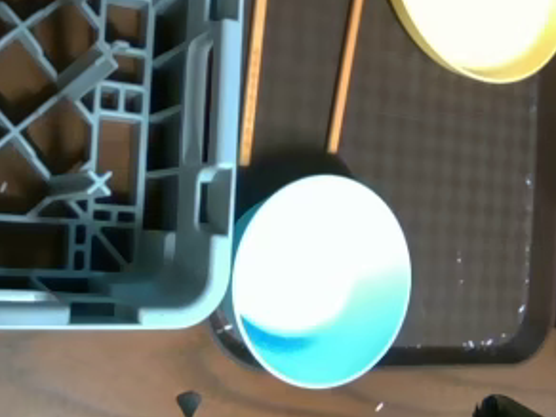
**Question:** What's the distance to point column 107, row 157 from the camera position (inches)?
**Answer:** 12.9 inches.

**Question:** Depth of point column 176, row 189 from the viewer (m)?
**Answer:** 0.312 metres.

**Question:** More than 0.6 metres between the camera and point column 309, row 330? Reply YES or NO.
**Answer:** NO.

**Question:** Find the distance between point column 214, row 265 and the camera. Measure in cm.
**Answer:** 26.5 centimetres.

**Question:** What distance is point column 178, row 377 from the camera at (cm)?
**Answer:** 36.1 centimetres.

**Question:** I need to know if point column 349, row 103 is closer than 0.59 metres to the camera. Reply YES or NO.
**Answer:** YES.

